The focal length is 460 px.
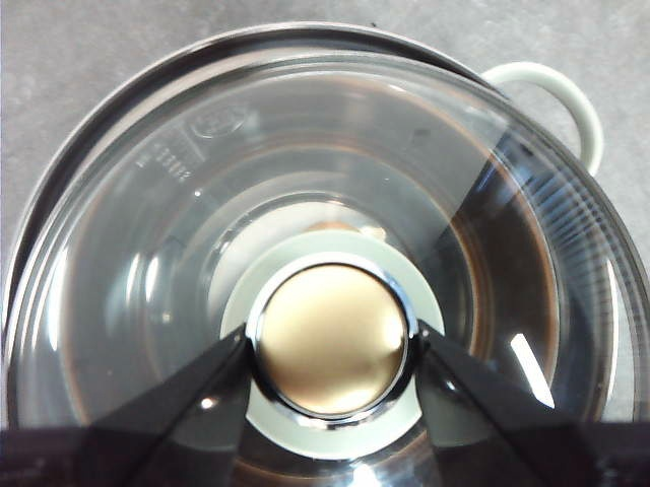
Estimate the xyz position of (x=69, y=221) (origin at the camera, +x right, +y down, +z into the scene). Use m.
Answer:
(-0.087, -0.007, 0.153)

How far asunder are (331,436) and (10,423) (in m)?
0.101

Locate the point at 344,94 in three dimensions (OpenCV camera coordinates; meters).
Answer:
(0.004, -0.053, 0.165)

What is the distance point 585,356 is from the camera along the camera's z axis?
6.78 inches

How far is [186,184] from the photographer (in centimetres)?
17.0

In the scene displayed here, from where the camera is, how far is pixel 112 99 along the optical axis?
157mm

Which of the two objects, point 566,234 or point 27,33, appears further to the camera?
point 27,33

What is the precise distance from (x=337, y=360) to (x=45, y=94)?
12.70 inches

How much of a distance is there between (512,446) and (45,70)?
0.381 m

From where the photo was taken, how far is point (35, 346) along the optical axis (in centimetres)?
14.9

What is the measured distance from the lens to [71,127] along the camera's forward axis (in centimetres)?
32.9

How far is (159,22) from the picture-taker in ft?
1.117

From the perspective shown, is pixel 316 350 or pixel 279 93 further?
pixel 279 93

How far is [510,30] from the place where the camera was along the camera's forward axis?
0.351 meters

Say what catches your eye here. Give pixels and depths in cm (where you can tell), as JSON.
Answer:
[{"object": "knob", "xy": [331, 341], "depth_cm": 12.7}, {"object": "lid", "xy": [304, 202]}]

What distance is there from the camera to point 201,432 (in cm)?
10.4

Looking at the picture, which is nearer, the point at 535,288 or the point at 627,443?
the point at 627,443
